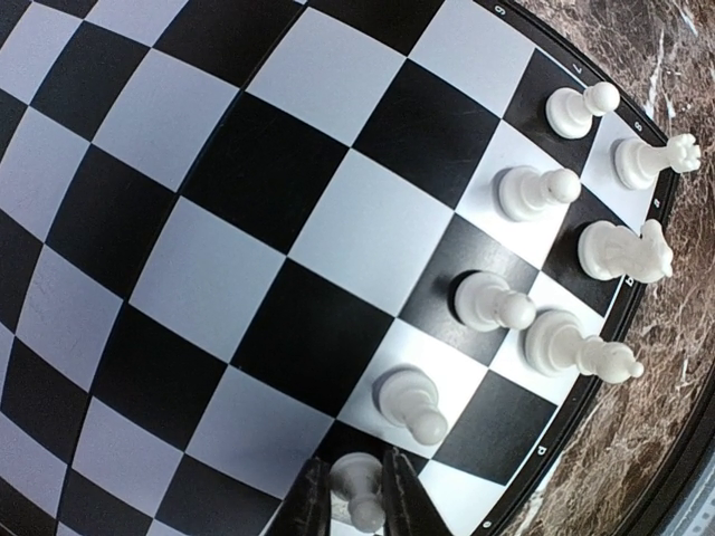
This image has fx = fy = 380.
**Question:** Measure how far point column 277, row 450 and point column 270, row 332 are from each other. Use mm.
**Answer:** ~34 millimeters

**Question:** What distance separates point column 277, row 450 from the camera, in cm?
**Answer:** The camera is 9.6 centimeters from point column 277, row 450.

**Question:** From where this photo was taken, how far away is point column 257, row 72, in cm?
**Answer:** Its depth is about 9.0 centimeters.

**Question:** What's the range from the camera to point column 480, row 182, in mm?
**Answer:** Looks like 97 millimeters.

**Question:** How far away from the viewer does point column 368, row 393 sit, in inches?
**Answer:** I'd say 3.8 inches.

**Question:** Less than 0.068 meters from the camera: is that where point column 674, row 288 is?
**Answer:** no

